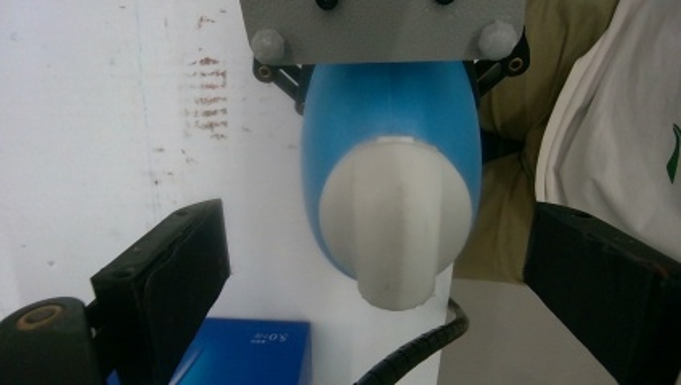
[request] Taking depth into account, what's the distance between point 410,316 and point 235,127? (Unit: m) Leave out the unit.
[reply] 0.256
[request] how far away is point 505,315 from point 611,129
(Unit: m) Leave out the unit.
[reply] 0.826
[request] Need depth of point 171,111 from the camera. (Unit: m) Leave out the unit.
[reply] 0.320
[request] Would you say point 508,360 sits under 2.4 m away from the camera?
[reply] yes
